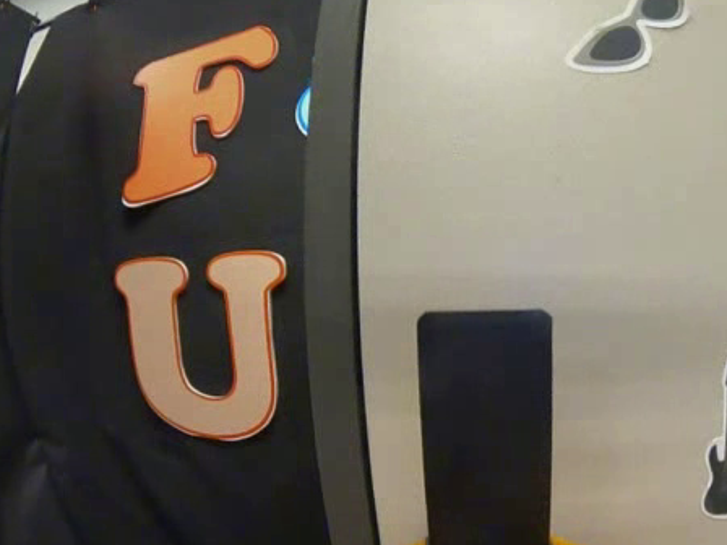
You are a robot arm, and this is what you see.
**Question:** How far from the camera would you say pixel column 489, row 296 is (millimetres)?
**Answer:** 153

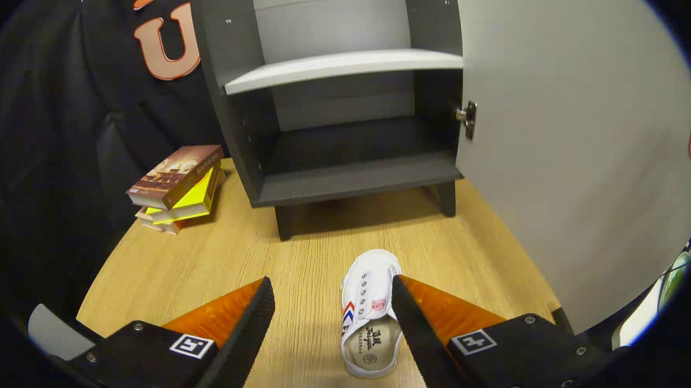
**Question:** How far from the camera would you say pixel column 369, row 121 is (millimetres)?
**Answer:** 625

